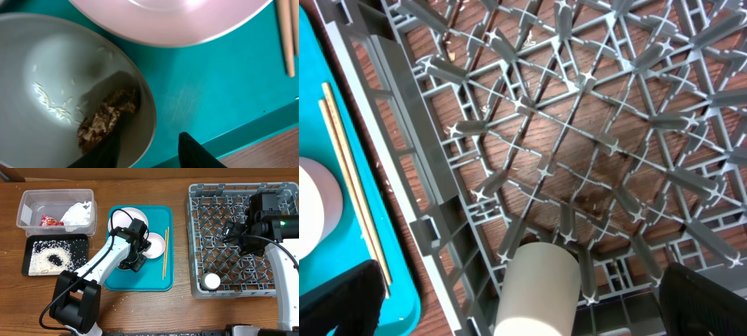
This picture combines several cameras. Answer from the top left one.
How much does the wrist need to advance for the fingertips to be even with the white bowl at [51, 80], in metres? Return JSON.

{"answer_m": 0.042}

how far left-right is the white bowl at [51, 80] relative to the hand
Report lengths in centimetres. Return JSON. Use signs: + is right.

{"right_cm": -8.0}

